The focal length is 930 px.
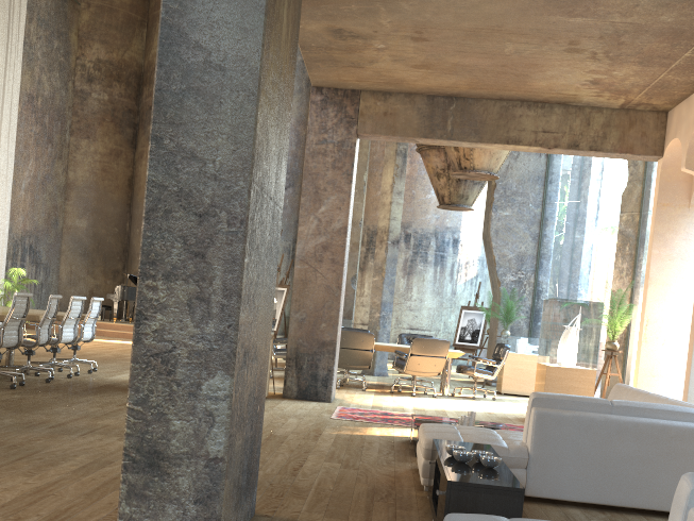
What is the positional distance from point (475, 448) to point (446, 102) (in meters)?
6.65

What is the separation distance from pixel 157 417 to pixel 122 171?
23.9 meters

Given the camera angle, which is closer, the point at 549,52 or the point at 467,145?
the point at 549,52

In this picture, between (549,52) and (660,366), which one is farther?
(660,366)

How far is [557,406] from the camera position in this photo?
20.3 ft

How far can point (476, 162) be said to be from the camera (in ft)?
52.4

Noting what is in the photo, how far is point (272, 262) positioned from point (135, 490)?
1432mm

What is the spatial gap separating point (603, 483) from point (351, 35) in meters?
5.28

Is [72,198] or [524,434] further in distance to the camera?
[72,198]

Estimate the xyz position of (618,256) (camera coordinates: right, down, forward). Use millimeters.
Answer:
(4489, -37, 15829)

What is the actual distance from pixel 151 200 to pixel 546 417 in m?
3.28

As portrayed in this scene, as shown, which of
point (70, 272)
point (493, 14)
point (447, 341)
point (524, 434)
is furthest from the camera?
point (70, 272)

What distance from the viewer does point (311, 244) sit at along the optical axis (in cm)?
1161

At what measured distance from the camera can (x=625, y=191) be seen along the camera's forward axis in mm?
15890

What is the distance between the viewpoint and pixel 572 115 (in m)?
11.5

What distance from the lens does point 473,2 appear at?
8.26 m

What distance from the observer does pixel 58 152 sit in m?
25.0

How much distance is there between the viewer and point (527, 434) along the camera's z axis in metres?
6.24

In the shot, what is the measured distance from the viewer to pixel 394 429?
941 centimetres

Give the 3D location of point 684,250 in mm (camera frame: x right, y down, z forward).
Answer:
(4031, -100, 11443)

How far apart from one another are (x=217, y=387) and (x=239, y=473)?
597 mm

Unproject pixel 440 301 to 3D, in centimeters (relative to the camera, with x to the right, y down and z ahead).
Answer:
(248, 111, 2502)

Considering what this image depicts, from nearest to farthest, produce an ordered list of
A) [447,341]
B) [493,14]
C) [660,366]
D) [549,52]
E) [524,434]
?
[524,434] → [493,14] → [549,52] → [660,366] → [447,341]
